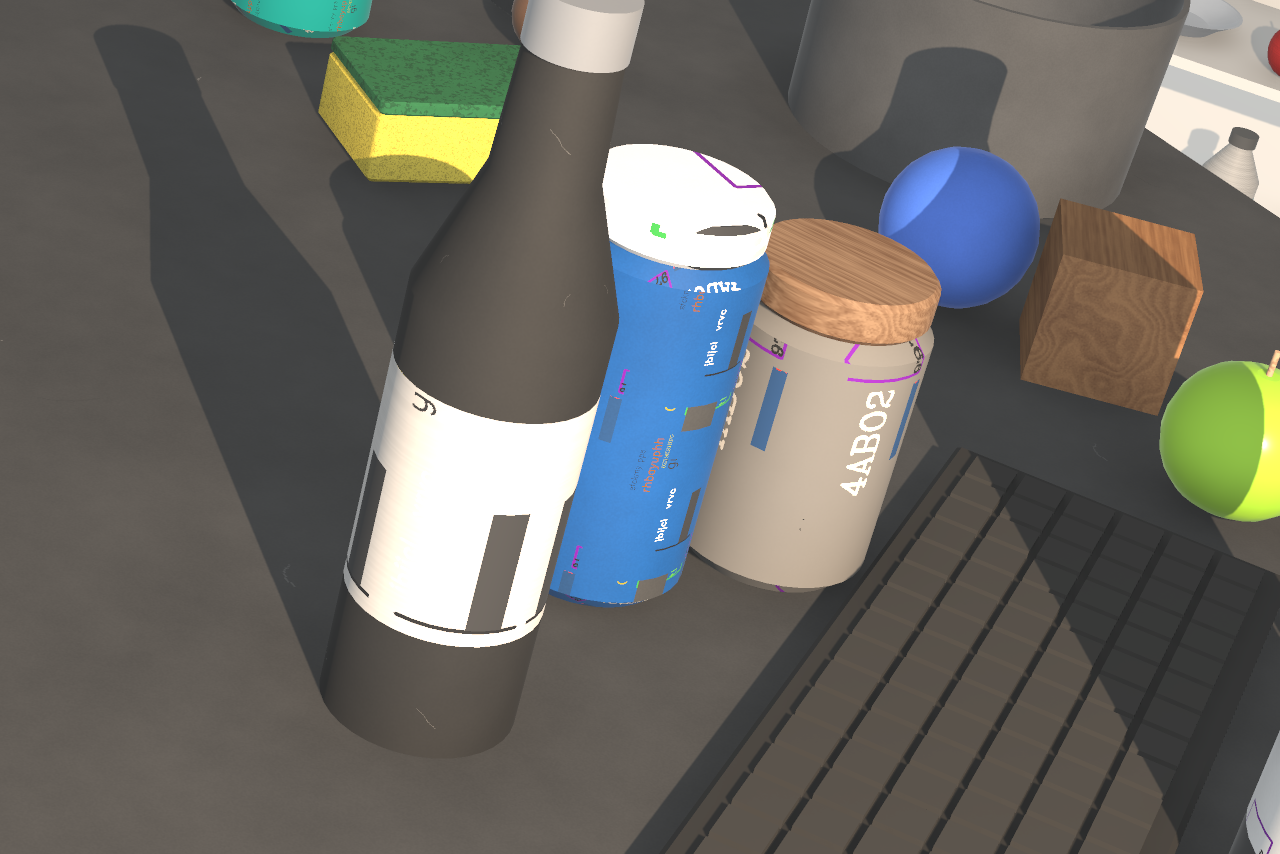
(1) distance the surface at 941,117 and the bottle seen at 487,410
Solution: Roughly 54.5cm.
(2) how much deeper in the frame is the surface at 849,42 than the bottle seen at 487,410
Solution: Something like 51.6cm.
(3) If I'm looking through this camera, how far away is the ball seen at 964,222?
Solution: Roughly 116.4cm.
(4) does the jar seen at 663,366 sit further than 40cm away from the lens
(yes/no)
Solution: yes
